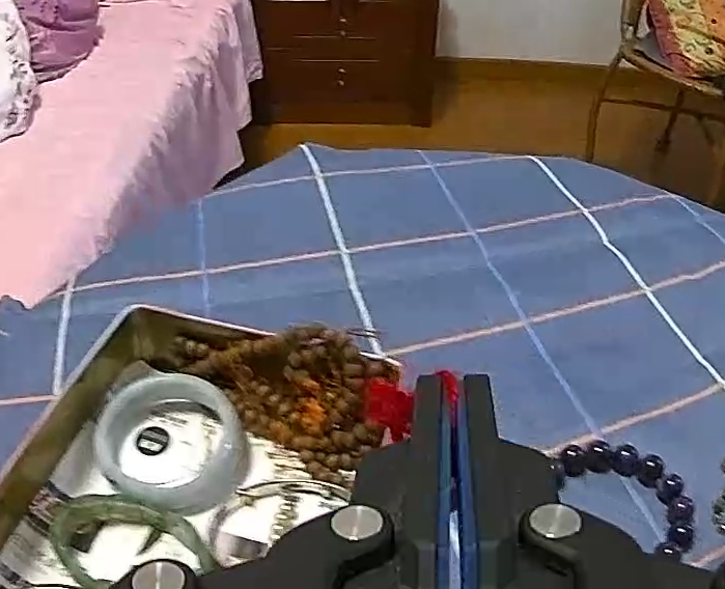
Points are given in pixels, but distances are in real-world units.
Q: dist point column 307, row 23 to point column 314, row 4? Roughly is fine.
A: 0.06 m
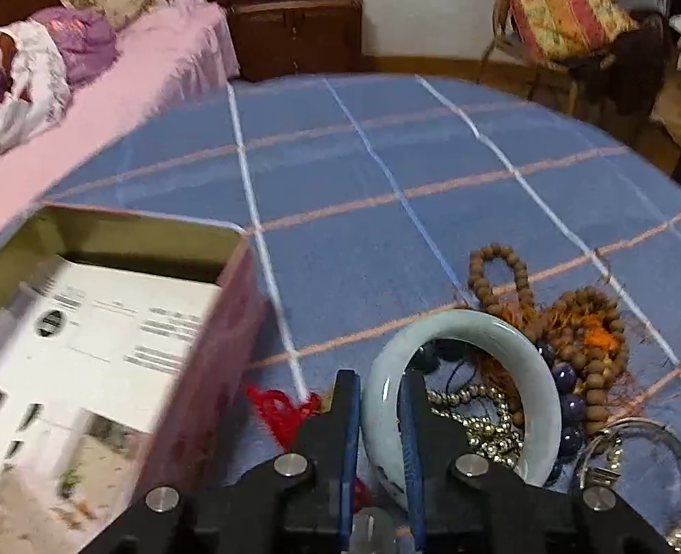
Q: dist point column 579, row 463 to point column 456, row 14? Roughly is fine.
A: 2.18 m
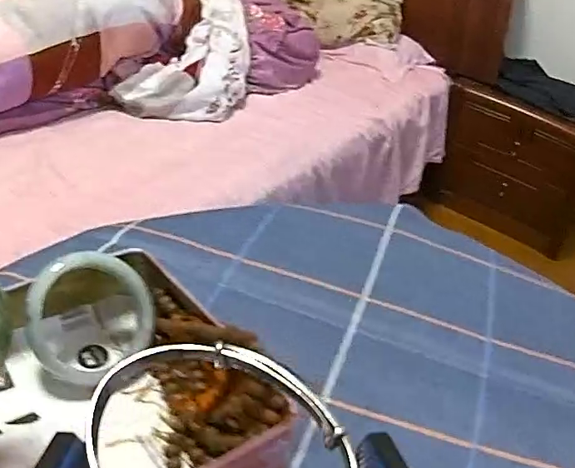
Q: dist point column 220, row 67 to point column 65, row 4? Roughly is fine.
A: 0.35 m
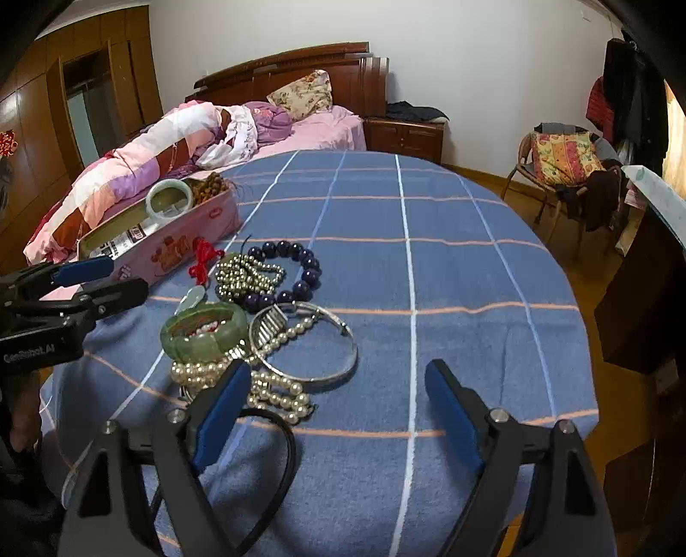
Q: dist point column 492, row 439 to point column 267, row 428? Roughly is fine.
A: 0.11 m
